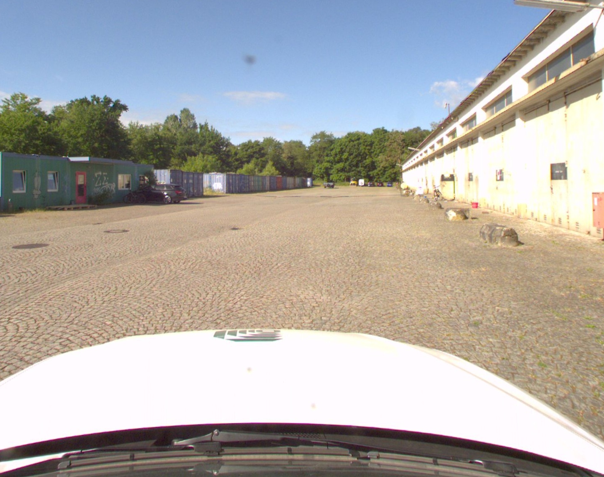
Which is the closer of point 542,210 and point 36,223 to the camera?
point 542,210

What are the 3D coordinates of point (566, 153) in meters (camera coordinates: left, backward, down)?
(-6.92, -11.94, -2.34)

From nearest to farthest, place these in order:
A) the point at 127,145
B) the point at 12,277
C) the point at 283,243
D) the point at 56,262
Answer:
the point at 12,277, the point at 56,262, the point at 283,243, the point at 127,145

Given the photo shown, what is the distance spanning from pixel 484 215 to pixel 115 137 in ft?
184

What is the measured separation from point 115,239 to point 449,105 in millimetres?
22497

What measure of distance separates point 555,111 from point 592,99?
219cm

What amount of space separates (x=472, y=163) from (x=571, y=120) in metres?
12.7

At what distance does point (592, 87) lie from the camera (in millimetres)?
10214

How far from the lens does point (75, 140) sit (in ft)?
159

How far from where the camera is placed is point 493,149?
1923cm

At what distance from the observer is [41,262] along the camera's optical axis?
7782 mm

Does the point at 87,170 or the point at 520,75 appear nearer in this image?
the point at 520,75

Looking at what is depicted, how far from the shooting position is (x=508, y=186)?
17364 millimetres

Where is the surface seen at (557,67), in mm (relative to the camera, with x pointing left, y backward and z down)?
(-7095, -12179, -4840)

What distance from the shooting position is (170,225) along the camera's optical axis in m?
14.4

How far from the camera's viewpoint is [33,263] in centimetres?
754

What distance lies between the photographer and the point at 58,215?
1833 centimetres

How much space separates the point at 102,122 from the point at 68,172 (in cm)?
3679

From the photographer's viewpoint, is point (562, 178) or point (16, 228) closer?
point (562, 178)

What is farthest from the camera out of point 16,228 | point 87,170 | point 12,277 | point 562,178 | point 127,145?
point 127,145

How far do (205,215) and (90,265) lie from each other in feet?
37.7

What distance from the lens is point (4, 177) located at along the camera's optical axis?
59.9 ft

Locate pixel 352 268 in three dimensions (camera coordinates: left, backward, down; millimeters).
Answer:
(-774, -7246, 461)
